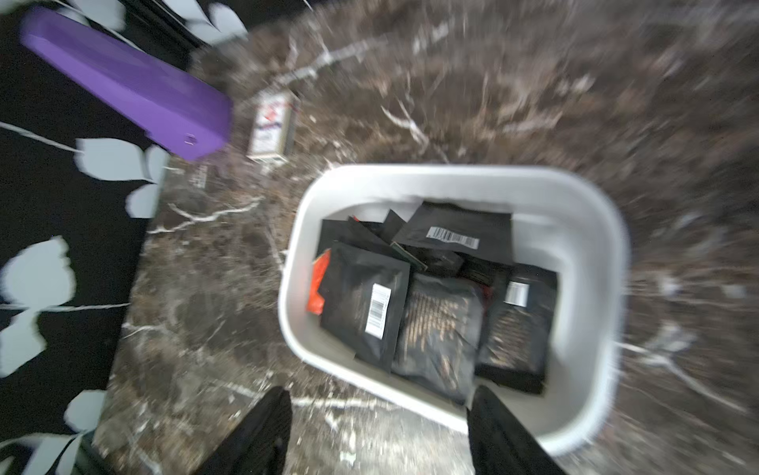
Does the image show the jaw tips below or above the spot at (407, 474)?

Above.

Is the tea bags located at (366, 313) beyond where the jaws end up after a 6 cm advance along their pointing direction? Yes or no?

Yes.

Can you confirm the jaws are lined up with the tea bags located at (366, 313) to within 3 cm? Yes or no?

No.

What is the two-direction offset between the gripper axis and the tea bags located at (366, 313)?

Left: 0.9 cm; down: 6.0 cm.

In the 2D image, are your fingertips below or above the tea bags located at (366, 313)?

Below.

